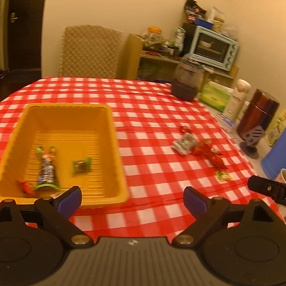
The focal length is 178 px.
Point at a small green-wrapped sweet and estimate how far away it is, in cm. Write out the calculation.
Position in the image: (82, 166)
Edge pixels: (72, 167), (92, 164)
Size in pixels = sqrt((92 - 72)^2 + (167 - 164)^2) = 20 px
Real size ≈ 3.9 cm
Distance = focal length * real size / size in pixels = 178 * 3.9 / 20 = 34.7 cm
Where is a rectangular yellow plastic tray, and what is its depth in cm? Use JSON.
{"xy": [111, 128], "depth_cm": 37.2}
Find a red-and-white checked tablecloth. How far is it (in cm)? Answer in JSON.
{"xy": [149, 109], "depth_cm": 60.2}
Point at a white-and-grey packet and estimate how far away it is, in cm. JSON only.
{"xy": [185, 143], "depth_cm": 45.6}
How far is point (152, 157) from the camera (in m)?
0.423
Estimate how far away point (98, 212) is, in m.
0.290
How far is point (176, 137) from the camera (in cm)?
50.5
